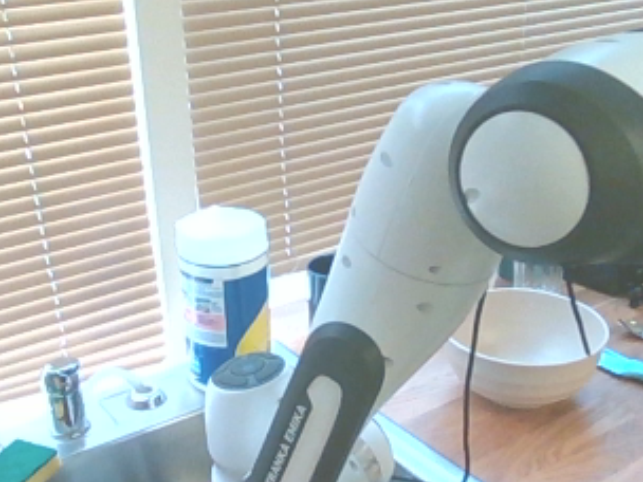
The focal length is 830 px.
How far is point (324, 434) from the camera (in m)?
0.594
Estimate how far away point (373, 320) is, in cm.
56.9
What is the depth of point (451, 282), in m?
0.556
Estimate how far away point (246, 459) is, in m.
0.749
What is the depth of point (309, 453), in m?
0.604
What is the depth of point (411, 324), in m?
0.566
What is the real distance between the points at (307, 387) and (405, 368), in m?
0.069
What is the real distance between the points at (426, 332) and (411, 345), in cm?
1.3
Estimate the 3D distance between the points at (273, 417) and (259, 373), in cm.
4.1
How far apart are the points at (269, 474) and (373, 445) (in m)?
0.129
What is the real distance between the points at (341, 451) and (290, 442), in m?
0.039
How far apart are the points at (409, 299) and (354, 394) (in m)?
0.076
